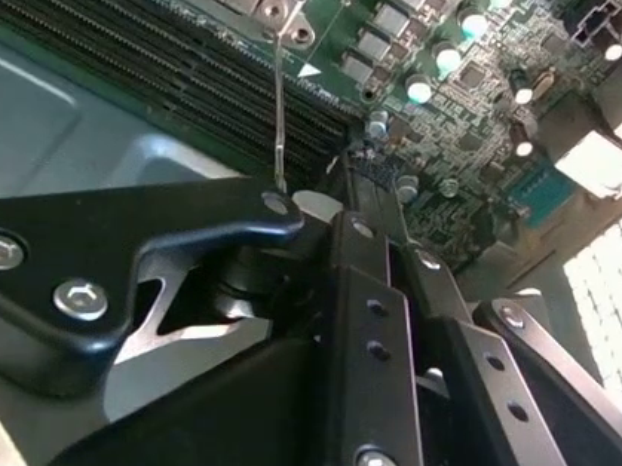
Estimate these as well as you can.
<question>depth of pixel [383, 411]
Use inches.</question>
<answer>2.9 inches</answer>
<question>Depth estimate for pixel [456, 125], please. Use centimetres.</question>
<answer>21.8 centimetres</answer>
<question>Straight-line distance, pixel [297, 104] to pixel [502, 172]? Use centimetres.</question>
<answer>8.4 centimetres</answer>
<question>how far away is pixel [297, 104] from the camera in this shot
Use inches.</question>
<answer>8.5 inches</answer>
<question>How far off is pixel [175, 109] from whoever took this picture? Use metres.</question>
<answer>0.224 metres</answer>
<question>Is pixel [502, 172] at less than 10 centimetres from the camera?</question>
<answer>nope</answer>
